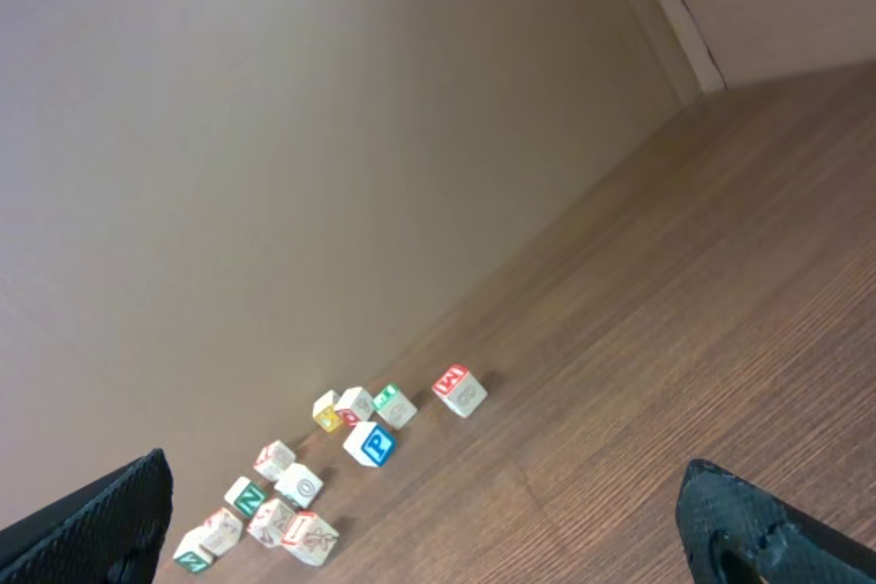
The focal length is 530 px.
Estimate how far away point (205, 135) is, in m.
0.54
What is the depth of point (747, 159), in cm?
48.6
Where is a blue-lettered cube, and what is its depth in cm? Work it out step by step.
Pixel: (370, 443)
Edges: (358, 462), (382, 427)
Size in pixels = √((382 − 358)² + (462 − 427)²) = 42 px
Real size ≈ 3.9 cm
Depth = focal length × real size / size in pixels = 530 × 3.9 / 42 = 49.2 cm
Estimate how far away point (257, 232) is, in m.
0.57
